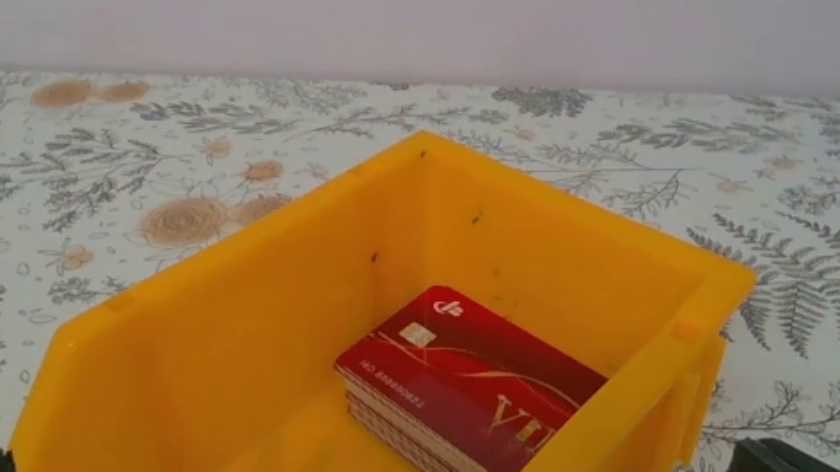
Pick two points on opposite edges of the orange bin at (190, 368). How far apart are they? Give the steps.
Physical span ≈ 17.3 cm
Edge pixels: (36, 382), (716, 382)
Span in pixels = 716 - 36 = 680 px
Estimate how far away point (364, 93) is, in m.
0.471
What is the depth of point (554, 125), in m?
0.428
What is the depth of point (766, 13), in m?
0.427
